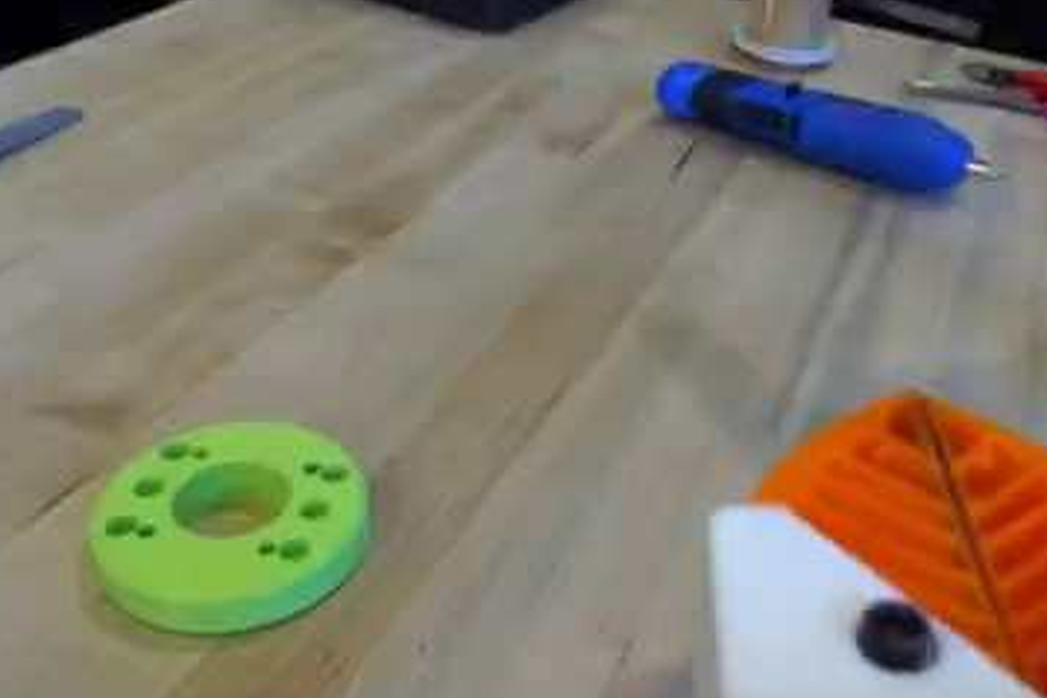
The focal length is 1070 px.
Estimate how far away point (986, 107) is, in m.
0.80
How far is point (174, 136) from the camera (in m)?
0.62
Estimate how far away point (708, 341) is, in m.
0.51
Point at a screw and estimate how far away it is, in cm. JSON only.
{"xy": [893, 626], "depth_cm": 11.2}
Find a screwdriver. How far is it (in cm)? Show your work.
Position in the image: (860, 139)
Opposite edges: (815, 164), (838, 94)
Apparent size = sqrt((838 - 815)**2 + (164 - 94)**2) = 74 px
Actual size ~ 4.4 cm
Depth = focal length * actual size / apparent size = 1070 * 4.4 / 74 = 63.6 cm
